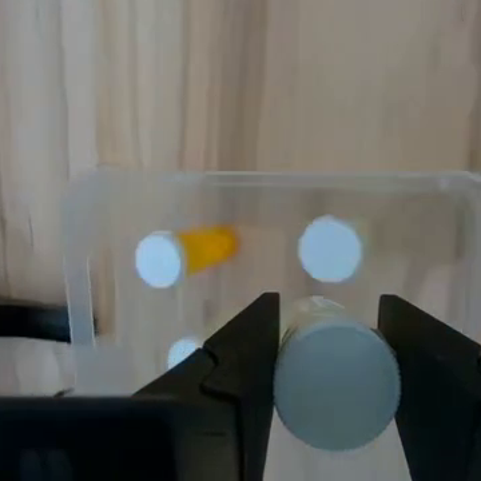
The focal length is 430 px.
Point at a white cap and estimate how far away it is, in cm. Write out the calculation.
Location: (328, 245)
Endpoints: (307, 227), (353, 273)
Size in the image = √((353 − 307)² + (273 − 227)²) = 65 px
True size ≈ 2.7 cm
Distance from the camera = focal length × true size / size in the image = 430 × 2.7 / 65 = 17.9 cm
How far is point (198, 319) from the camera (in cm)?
28.1
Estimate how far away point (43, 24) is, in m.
0.276
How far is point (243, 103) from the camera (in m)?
0.247
